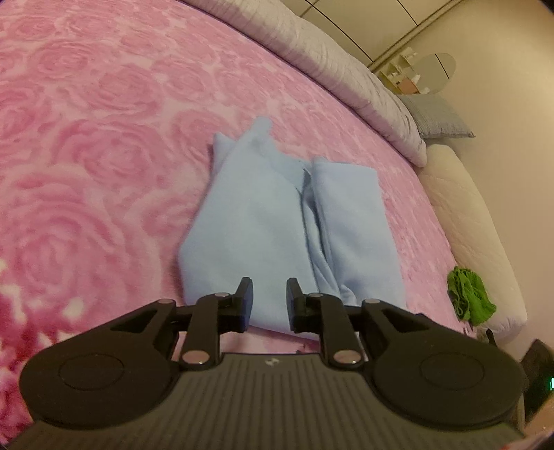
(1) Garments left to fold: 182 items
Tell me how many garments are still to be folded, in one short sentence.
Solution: There are 182 items left to fold.
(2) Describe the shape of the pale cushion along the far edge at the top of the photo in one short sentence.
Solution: It is long and rounded, like a bolster.
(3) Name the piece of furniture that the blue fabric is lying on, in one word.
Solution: Bed
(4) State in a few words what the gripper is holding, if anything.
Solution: Nothing, it isn't holding anything.
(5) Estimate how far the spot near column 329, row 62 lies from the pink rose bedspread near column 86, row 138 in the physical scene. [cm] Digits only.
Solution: 80
